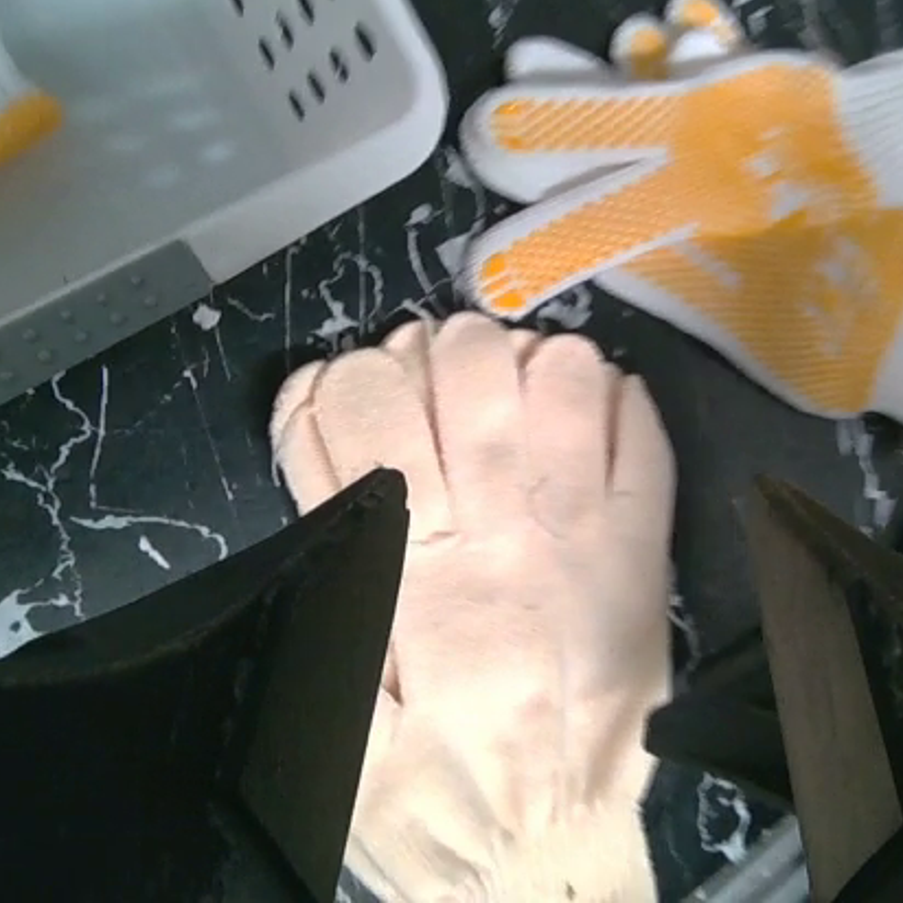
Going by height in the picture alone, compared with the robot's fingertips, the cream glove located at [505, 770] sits lower.
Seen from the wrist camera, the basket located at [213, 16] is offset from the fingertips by 0.098 m left.
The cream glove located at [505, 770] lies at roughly 0.265 m from the camera.
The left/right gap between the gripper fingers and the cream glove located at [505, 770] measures 0.022 m left.
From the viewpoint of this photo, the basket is 0.228 m away.
